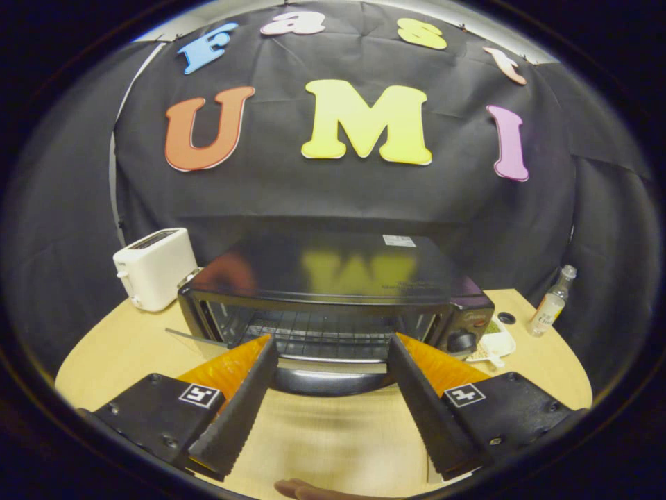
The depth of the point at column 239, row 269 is 0.24 meters.
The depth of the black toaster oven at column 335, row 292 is 0.20 meters.
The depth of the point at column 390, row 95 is 0.46 meters.
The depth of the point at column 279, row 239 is 0.34 meters.
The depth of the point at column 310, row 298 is 0.19 meters.
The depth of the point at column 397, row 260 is 0.27 meters.
